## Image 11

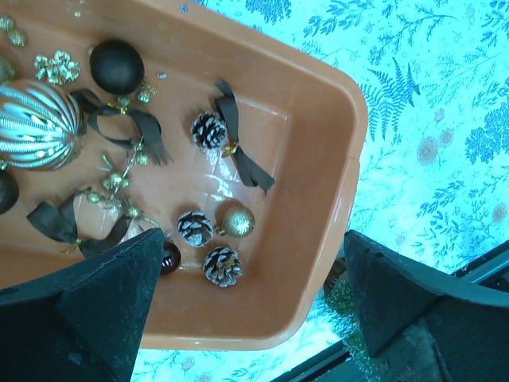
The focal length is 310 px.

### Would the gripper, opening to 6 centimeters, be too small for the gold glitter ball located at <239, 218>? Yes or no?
no

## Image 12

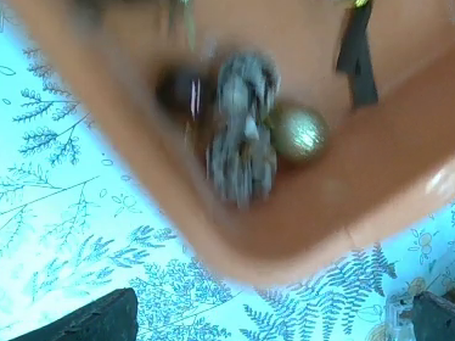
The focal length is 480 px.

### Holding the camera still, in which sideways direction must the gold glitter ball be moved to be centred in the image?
left

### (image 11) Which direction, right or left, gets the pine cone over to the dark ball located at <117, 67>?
left

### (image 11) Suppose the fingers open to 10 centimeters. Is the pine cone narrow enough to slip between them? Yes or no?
yes

